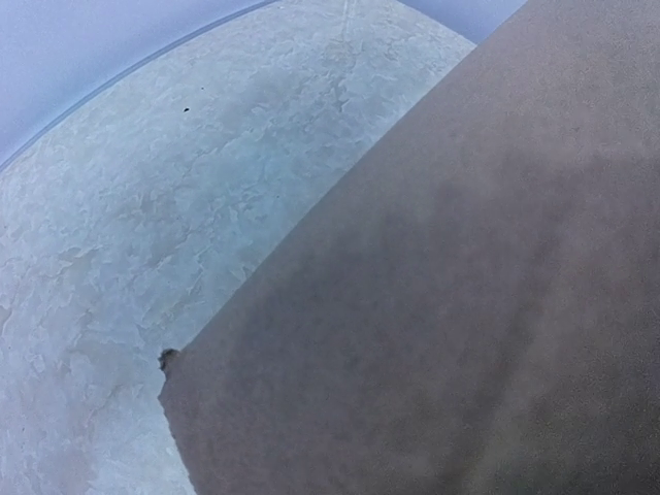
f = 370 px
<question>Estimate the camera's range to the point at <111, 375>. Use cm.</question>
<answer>Around 26.2 cm.</answer>
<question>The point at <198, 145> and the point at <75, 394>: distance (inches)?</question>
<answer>Around 11.1 in.</answer>
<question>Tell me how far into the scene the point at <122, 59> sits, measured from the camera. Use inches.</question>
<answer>Around 16.7 in.</answer>
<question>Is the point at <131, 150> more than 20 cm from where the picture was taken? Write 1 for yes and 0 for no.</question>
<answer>1</answer>
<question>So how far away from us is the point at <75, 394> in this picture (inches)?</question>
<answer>Around 9.8 in.</answer>
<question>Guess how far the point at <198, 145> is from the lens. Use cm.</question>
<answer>Around 37.0 cm.</answer>
